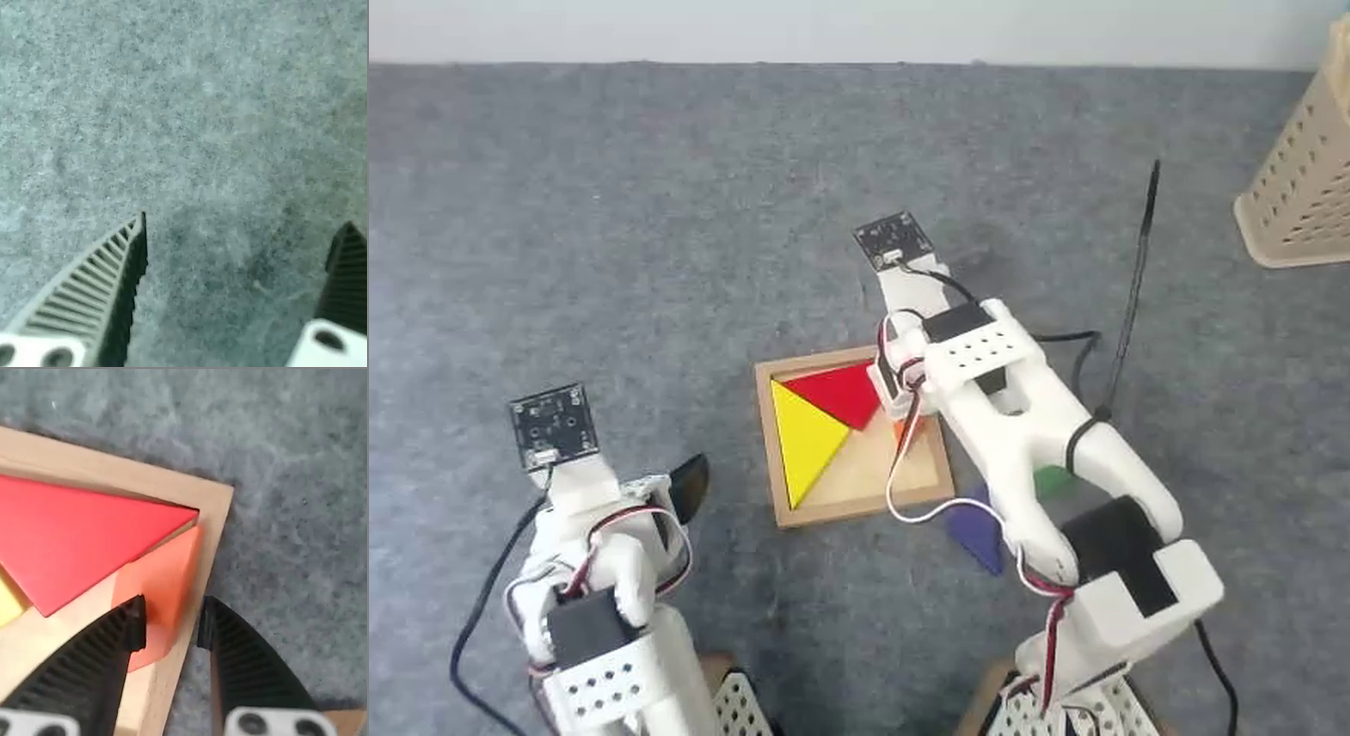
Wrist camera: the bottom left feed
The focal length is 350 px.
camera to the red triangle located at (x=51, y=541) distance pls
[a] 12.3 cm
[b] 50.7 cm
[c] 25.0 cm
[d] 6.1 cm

[a] 12.3 cm

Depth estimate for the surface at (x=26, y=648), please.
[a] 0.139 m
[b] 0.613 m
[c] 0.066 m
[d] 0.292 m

[a] 0.139 m

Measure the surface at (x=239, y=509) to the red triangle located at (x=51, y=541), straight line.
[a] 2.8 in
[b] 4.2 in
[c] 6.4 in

[a] 2.8 in

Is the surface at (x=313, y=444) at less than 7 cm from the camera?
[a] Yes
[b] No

[b] No

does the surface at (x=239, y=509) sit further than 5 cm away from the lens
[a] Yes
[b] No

[a] Yes

